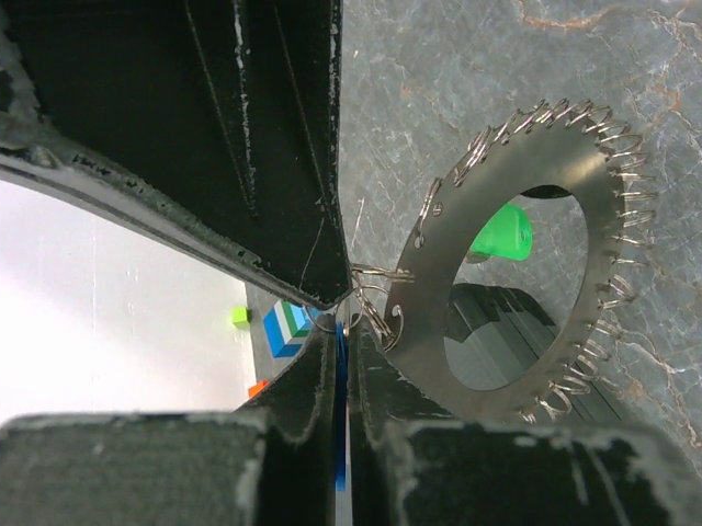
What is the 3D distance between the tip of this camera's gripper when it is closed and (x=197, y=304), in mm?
697

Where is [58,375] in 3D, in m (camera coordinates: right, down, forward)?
(-0.398, 0.153, 0.639)

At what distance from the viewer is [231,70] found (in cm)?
8.8

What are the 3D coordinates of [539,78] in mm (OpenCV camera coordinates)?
(166, -163, 417)

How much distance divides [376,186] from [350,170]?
0.204 feet

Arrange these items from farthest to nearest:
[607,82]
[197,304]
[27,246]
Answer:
[197,304]
[27,246]
[607,82]

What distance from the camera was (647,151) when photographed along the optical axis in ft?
1.13

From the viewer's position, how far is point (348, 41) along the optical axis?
2.119 ft

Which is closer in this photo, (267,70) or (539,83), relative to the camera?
(267,70)

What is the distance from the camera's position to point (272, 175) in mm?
104

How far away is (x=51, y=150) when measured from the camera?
0.06 meters

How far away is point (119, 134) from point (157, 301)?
2.415 feet

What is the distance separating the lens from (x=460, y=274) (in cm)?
46.8

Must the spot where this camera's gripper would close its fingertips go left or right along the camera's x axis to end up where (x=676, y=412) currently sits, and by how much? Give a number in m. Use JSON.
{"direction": "right", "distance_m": 0.223}

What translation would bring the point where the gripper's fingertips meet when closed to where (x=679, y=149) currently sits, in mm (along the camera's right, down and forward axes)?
(232, -99, 180)

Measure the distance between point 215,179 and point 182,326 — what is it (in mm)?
728

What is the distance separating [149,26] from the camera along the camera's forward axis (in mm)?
80

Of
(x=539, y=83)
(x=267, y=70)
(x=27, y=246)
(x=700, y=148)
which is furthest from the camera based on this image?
(x=27, y=246)

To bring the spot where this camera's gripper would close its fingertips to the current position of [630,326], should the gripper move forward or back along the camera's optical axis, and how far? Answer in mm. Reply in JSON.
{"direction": "forward", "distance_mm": 196}

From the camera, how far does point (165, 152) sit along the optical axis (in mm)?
84

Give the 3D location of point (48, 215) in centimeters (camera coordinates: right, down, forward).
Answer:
(-45.3, -7.2, 70.5)

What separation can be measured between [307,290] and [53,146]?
62 millimetres

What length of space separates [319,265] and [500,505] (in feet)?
0.29

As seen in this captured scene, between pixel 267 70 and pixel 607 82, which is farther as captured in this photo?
pixel 607 82

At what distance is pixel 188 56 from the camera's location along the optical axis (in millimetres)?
86

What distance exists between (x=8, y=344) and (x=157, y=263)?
0.23 meters

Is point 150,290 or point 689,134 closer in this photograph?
point 689,134
